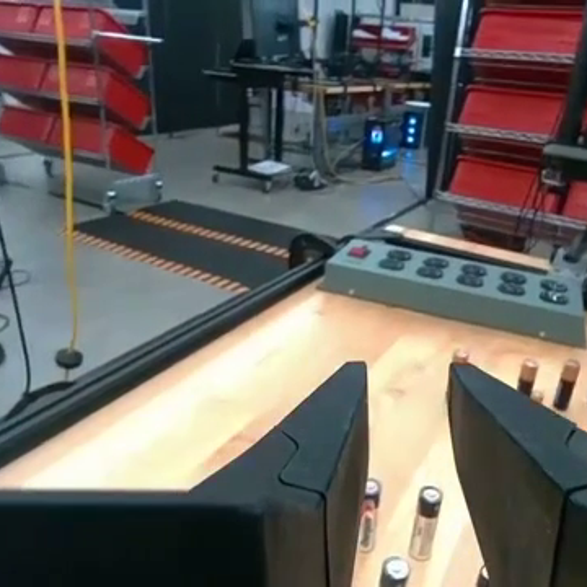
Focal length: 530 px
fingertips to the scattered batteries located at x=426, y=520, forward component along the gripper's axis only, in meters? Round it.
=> ~0.16 m
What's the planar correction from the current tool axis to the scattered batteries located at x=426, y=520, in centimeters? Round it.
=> right by 3 cm, down by 18 cm
